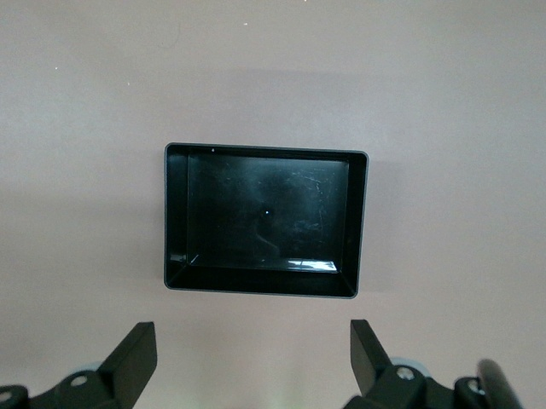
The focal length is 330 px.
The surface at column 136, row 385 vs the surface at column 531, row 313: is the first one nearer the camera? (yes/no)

Yes.

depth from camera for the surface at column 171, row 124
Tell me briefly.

62.2 cm or so.

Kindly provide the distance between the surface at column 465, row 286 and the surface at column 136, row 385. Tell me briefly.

Close to 67.0 cm.

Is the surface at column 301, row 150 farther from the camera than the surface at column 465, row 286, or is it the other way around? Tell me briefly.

The surface at column 465, row 286, by depth.

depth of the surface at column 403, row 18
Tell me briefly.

Roughly 58.4 cm from the viewpoint.

